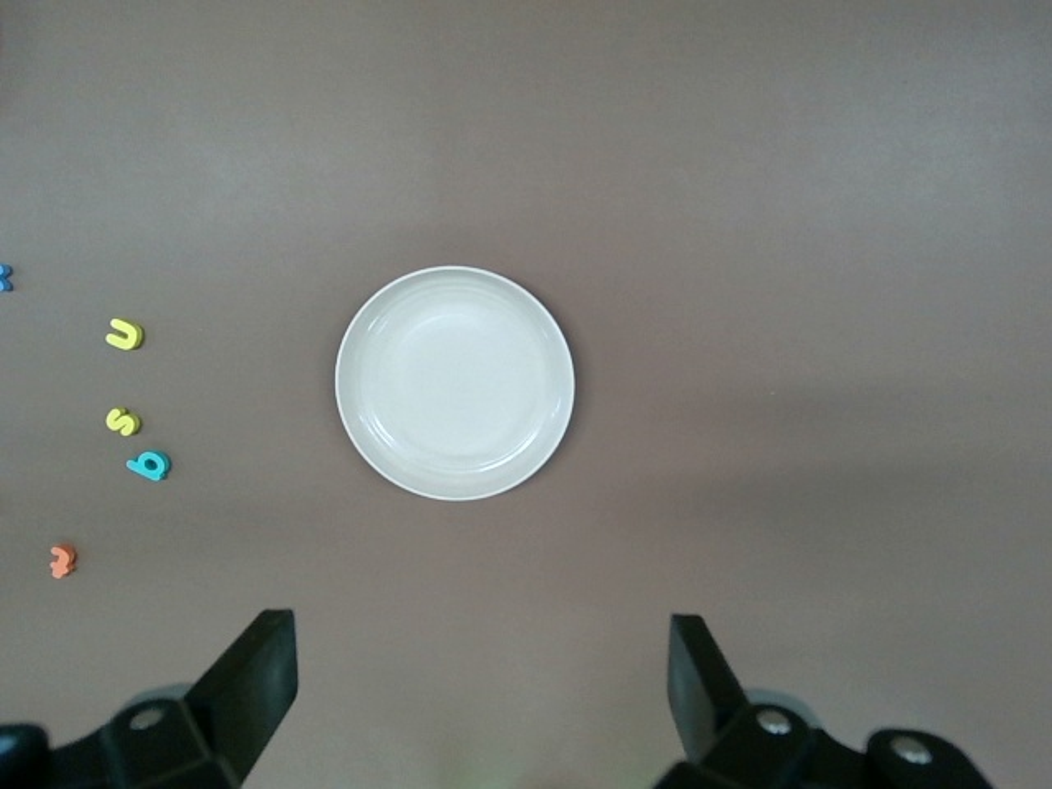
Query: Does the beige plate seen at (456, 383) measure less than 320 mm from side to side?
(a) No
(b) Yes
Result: b
